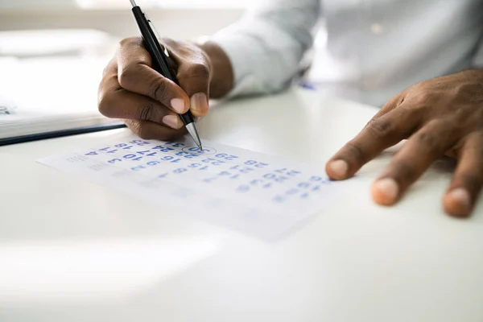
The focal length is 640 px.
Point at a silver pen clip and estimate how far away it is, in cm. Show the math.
Position in the image: (158, 36)
Endpoints: (145, 14), (168, 56)
Apparent span = √((168 − 145)² + (56 − 14)²) = 48 px
True span ≈ 3.9 cm
Depth = focal length × true span / apparent span = 640 × 3.9 / 48 = 52.0 cm
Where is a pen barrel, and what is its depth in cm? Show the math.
Position in the image: (158, 55)
Endpoints: (134, 6), (190, 122)
Apparent span = √((190 − 134)² + (122 − 6)²) = 129 px
True span ≈ 10.4 cm
Depth = focal length × true span / apparent span = 640 × 10.4 / 129 = 51.6 cm
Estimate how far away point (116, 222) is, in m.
0.388
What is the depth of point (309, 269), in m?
0.350
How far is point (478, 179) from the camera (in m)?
0.402
